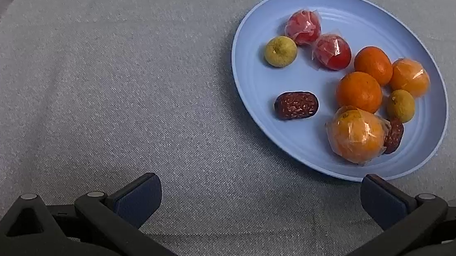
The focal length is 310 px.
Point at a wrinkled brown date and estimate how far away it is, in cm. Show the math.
Position in the image: (298, 104)
Edges: (274, 107), (318, 103)
Size in the image = √((318 − 274)² + (107 − 103)²) = 44 px
True size ≈ 3.4 cm
Depth = focal length × true size ÷ size in the image = 310 × 3.4 ÷ 44 = 24.0 cm
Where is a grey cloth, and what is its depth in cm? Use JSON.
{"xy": [87, 60], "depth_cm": 23.7}
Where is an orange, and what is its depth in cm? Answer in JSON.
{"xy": [358, 89], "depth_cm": 22.9}
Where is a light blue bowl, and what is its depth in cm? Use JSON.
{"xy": [365, 24], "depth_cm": 30.1}
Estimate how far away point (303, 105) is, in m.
0.229
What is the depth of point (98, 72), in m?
0.232
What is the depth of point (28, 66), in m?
0.221
